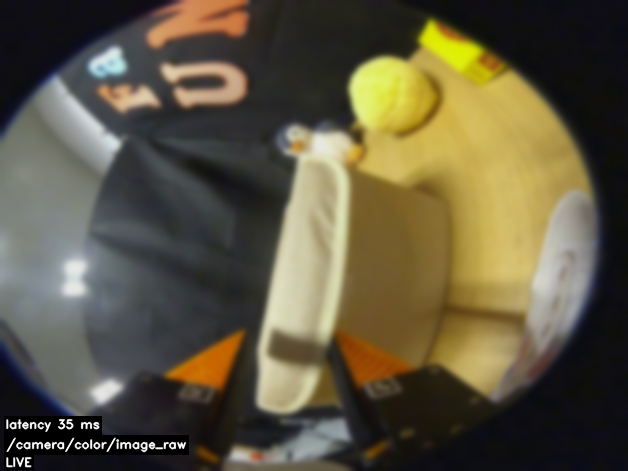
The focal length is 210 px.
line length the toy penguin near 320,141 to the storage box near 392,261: 40.8 cm
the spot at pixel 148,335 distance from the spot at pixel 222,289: 56.2 cm
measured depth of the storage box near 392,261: 17.1 cm
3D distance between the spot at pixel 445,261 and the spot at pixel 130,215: 128.2 cm
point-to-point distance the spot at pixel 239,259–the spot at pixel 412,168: 84.7 cm
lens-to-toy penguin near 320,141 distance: 46.5 cm
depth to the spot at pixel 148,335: 76.8 cm
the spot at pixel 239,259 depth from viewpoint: 94.2 cm
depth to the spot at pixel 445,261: 20.5 cm
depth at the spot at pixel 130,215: 82.7 cm
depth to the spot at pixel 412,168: 31.1 cm
